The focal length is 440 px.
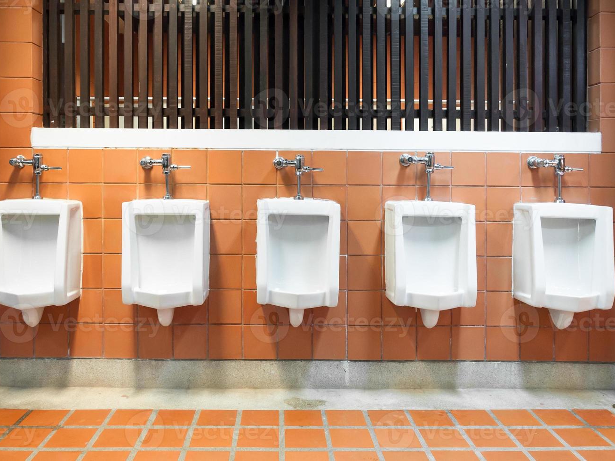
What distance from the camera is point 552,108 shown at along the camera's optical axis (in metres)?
2.49

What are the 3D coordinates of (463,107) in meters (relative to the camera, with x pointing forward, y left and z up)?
(2.49, -0.89, 0.70)

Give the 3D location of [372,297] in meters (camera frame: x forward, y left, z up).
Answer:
(2.41, -0.36, -0.37)

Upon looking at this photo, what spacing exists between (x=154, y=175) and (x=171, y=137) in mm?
231

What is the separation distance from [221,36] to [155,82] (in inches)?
18.0

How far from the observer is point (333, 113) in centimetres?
246

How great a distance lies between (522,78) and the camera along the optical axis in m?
2.49

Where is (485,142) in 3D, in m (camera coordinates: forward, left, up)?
(2.41, -0.98, 0.48)

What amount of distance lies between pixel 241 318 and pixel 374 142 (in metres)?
1.21

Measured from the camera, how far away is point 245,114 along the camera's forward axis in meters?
2.45

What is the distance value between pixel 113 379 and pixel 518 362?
2241 mm

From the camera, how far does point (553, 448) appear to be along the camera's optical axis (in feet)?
5.97

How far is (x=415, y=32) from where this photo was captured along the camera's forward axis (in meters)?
2.64

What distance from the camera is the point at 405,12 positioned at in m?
2.46

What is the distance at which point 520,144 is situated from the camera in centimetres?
242

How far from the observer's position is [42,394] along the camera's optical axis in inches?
89.8

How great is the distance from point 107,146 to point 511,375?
2.57 m

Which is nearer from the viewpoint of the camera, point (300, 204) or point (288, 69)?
point (300, 204)

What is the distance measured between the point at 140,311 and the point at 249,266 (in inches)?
25.6
